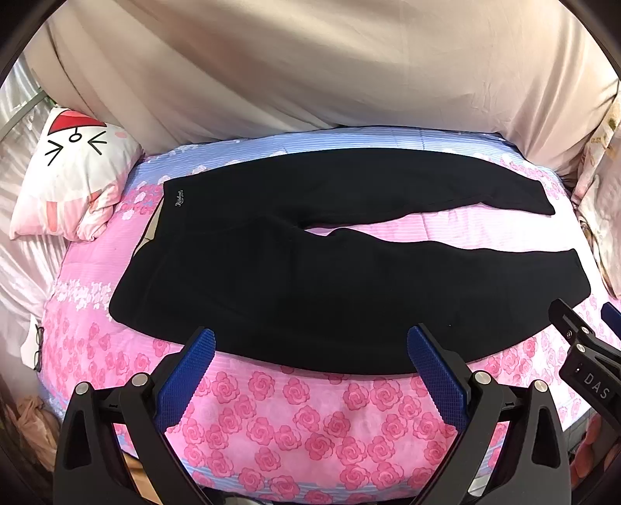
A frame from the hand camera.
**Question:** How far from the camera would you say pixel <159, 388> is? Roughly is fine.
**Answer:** It's roughly 6 centimeters from the lens.

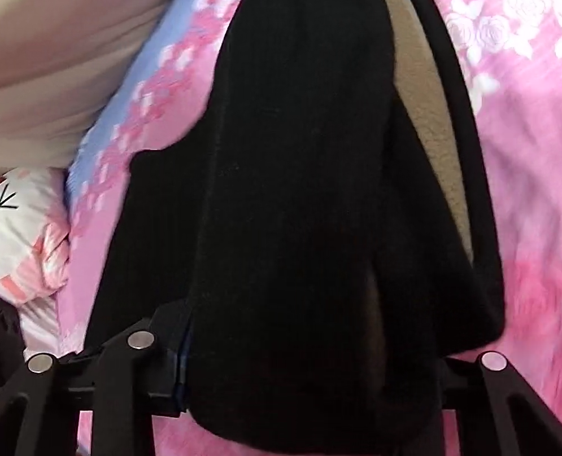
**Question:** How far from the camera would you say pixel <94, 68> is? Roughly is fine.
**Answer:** It's roughly 46 centimeters from the lens.

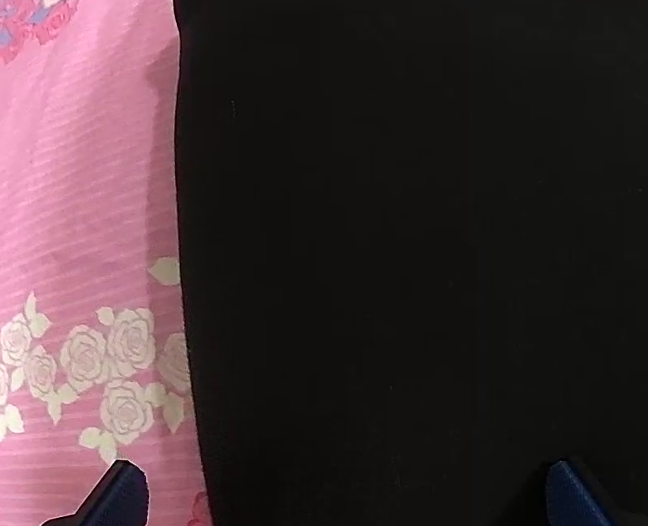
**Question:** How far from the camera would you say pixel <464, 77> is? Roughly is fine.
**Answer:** It's roughly 13 centimeters from the lens.

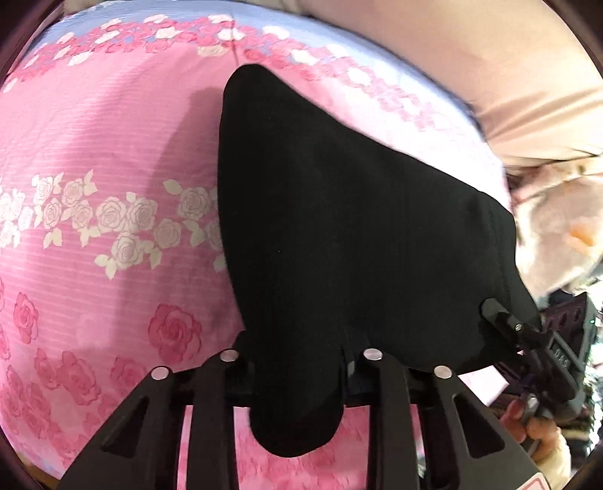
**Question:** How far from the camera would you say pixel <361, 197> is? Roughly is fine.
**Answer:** It's roughly 17 centimeters from the lens.

